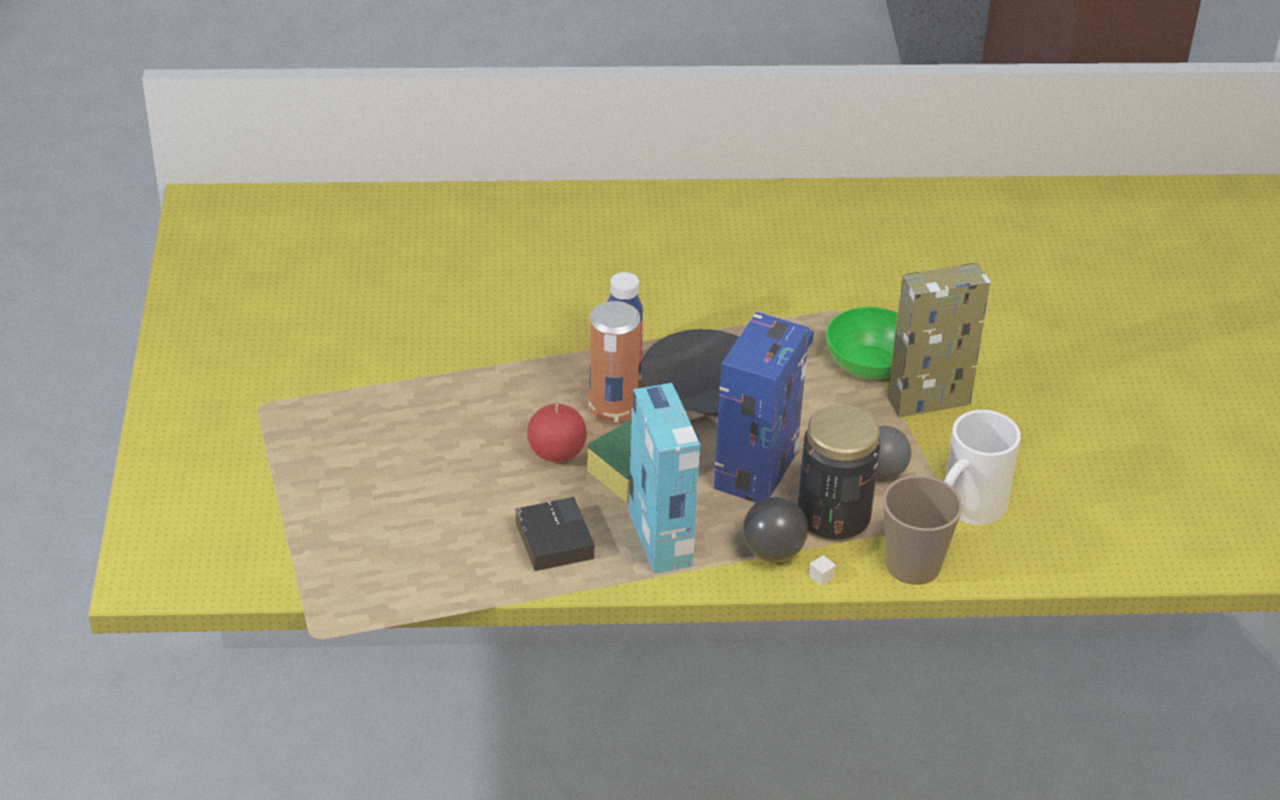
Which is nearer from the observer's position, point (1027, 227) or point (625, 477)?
point (625, 477)

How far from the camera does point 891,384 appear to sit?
250.8 centimetres

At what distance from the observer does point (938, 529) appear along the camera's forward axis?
2.25 meters

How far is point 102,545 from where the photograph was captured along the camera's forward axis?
7.645 feet

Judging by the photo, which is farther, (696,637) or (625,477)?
(696,637)

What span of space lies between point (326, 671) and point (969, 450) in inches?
51.96

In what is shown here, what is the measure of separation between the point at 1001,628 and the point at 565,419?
1217 millimetres

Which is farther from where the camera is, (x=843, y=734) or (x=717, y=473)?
(x=843, y=734)

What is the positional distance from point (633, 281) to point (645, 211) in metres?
0.32

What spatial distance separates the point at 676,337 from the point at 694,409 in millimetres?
123

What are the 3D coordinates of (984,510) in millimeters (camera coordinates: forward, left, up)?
(2370, -357, -115)

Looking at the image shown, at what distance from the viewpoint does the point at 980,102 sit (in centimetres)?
277.4

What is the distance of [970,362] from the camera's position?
2.48 meters

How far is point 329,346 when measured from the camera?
2573 mm

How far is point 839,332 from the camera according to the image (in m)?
2.58

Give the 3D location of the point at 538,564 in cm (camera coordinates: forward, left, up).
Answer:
(231.0, 10.3, -16.6)

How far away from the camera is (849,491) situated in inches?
90.94

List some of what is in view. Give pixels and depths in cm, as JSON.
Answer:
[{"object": "cup", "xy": [919, 527], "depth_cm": 233.9}, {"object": "box", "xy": [554, 533], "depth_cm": 232.7}]
